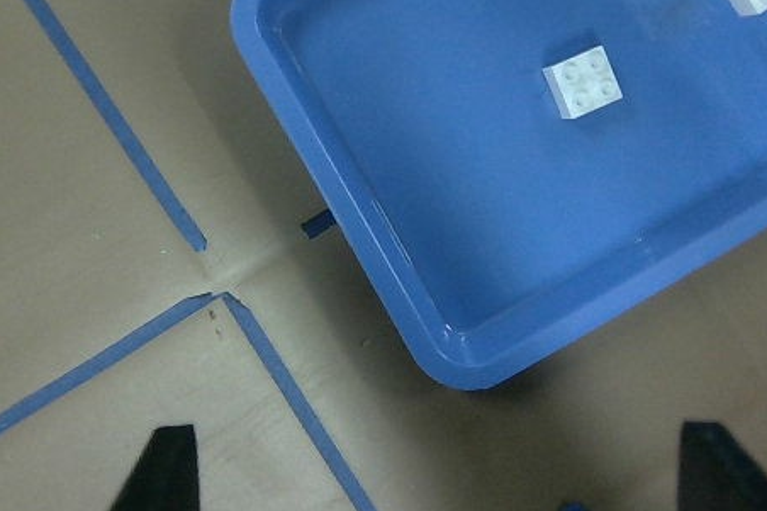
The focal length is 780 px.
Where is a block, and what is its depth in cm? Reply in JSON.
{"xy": [582, 82], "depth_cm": 44.5}
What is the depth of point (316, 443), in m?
0.466
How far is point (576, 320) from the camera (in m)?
0.445
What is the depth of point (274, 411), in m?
0.463
